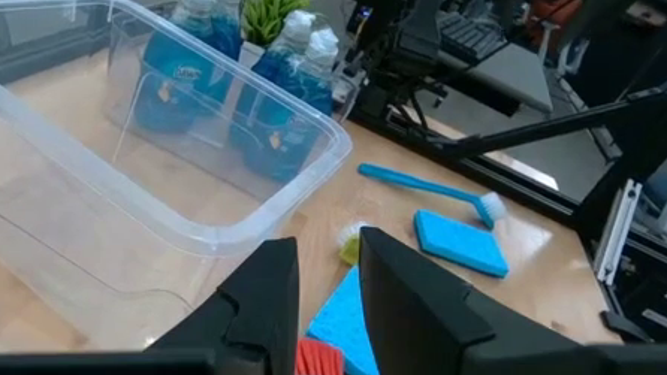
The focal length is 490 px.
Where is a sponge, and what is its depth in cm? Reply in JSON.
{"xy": [455, 242], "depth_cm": 54.4}
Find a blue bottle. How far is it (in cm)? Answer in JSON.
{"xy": [284, 51], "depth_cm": 50.0}
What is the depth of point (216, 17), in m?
0.54
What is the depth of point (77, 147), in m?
0.24
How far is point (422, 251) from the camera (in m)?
0.53
